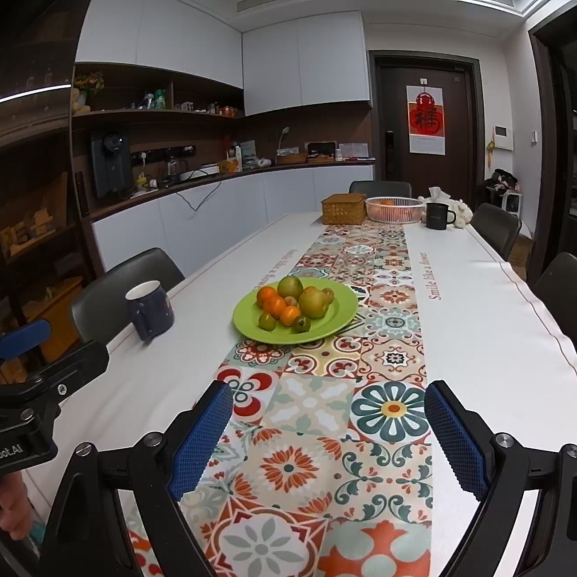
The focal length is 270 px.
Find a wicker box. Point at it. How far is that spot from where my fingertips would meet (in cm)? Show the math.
Where the fingertips would meet: pixel (330, 381), depth ≈ 12.9 cm
Wicker box: pixel (340, 209), depth ≈ 101.7 cm
Ahead = object depth - fingertip depth = 101.7 - 12.9 = 88.8 cm
Right of the fingertips ≈ 4.6 cm
Down from the fingertips ≈ -41.1 cm
Straight-line distance = √(ahead² + right² + down²) = √(88.8² + 4.6² + (-41.1)²) = 98.0 cm
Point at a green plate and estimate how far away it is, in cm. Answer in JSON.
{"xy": [247, 313], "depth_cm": 47.2}
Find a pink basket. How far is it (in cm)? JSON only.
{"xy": [382, 209], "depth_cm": 103.0}
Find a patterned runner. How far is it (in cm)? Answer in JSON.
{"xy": [315, 481], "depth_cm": 22.2}
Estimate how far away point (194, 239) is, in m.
1.33
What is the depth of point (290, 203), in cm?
211.0
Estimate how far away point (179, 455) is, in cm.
6.6
